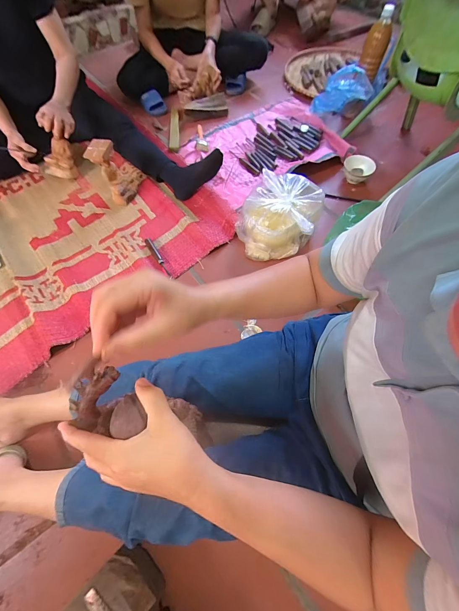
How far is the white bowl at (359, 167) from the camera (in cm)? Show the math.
Edges: (342, 169), (376, 169)
Physical span ≈ 11.9 cm
Apparent span = 376 - 342 = 34 px
Focal length ≈ 260 px
Distance = focal length * physical span / apparent span = 260 * 11.9 / 34 = 91.0 cm
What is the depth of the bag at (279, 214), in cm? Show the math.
Edges: (301, 175), (253, 260)
Physical span ≈ 30.2 cm
Apparent span = sqrt((301 - 253)^2 + (260 - 175)^2) = 98 px
Distance = focal length * physical span / apparent span = 260 * 30.2 / 98 = 80.1 cm
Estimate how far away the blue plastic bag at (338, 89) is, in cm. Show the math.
Edges: (310, 108), (369, 80)
Physical span ≈ 25.1 cm
Apparent span = sqrt((369 - 310)^2 + (108 - 80)^2) = 65 px
Distance = focal length * physical span / apparent span = 260 * 25.1 / 65 = 100.4 cm
